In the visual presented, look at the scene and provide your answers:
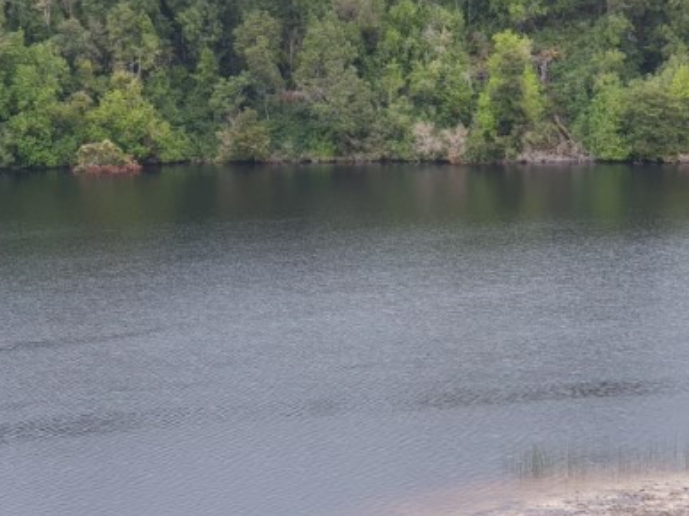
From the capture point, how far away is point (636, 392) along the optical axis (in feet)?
165

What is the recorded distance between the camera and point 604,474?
4301 centimetres

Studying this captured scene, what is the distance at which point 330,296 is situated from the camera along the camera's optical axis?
65791 mm

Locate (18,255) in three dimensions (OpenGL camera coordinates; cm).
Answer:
(-1888, 15, -7544)

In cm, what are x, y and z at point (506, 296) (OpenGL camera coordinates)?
(803, -191, -6482)

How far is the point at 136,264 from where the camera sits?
73009mm

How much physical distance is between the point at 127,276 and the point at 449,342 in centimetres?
2086

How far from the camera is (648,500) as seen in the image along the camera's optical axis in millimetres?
40675

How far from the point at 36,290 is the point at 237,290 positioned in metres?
10.3

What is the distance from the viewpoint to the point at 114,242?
79001mm

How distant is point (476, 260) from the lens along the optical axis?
73.0 m

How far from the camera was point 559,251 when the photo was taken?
74.5 meters

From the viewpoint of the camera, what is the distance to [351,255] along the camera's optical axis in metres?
74.9

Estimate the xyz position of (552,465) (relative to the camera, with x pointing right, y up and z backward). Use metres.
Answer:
(6.96, -6.94, -43.62)
